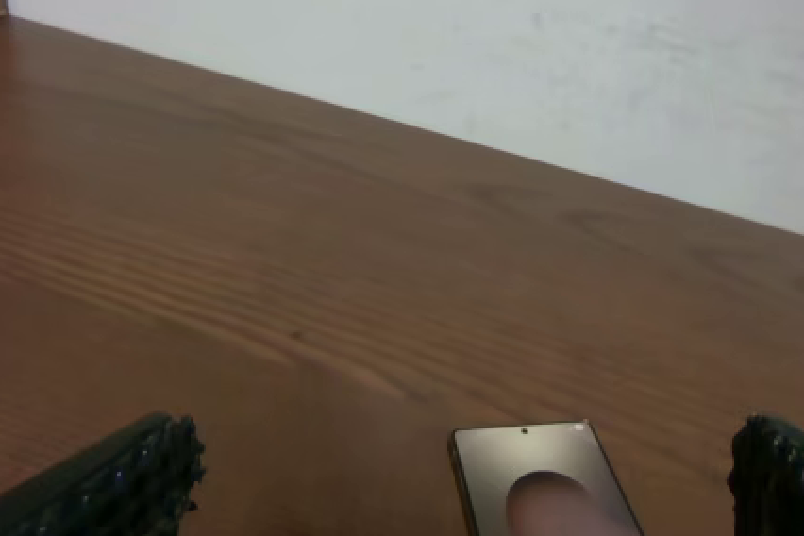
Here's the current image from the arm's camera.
The in-plane displacement between the gripper axis and the phone at (552, 523) amounts to 38 mm to the right and 160 mm down.
In the gripper's forward direction, the gap from the tips to the phone at (552, 523) measures 113 mm.
